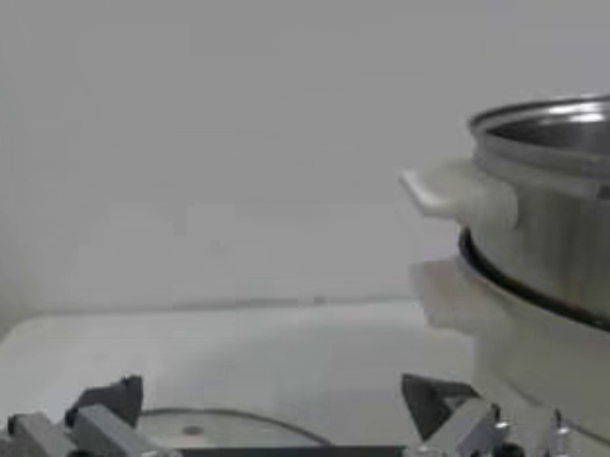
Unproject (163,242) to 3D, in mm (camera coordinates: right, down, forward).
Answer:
(-153, 15, 687)

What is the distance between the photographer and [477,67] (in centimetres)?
65.7

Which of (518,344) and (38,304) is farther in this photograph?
(38,304)

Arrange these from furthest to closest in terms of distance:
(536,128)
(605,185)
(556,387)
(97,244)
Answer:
(97,244)
(536,128)
(556,387)
(605,185)

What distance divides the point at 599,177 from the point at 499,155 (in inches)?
2.37

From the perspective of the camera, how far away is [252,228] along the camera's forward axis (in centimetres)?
68.9

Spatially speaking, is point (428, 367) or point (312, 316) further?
point (312, 316)

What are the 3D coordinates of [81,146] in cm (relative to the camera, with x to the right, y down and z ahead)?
(-23.3, -8.5, 65.2)

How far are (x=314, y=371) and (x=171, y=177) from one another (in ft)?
0.83

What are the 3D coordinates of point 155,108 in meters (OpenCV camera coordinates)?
(-0.152, -0.121, 0.646)

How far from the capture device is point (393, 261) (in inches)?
27.90

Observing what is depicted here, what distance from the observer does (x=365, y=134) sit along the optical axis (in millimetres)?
669

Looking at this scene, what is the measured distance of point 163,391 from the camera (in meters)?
0.54

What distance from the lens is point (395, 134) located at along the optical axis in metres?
0.67

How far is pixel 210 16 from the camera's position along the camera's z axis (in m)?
0.62

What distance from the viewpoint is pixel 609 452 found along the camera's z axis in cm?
30.2

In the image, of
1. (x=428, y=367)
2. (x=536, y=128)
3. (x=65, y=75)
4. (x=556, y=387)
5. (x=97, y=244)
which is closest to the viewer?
(x=556, y=387)

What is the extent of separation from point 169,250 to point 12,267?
0.583 feet

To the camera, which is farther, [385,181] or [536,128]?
[385,181]

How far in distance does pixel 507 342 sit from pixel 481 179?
3.27 inches

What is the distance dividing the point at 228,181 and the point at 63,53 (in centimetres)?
20.8

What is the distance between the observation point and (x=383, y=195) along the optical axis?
2.258ft

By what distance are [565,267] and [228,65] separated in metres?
0.43
